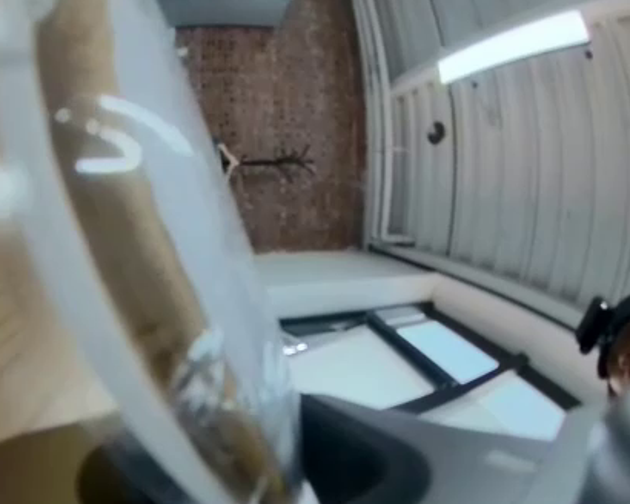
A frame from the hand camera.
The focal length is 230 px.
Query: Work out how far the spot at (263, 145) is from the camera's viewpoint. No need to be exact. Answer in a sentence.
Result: The camera sees the spot at (263, 145) at a depth of 94 in.
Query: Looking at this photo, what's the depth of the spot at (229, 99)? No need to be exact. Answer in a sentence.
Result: The estimated depth of the spot at (229, 99) from the camera is 85 in.
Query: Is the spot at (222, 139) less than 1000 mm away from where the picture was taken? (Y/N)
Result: N
